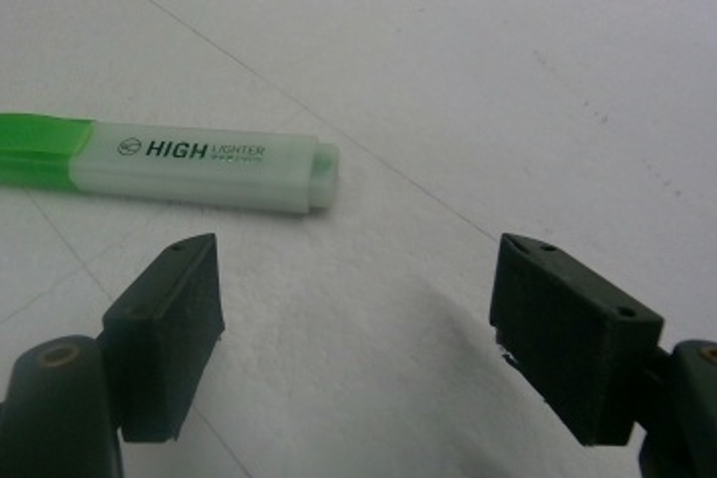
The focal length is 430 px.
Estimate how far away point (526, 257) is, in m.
0.08
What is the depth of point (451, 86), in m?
0.17
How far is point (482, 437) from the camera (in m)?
0.11
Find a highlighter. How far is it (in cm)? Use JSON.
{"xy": [269, 172], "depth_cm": 12.9}
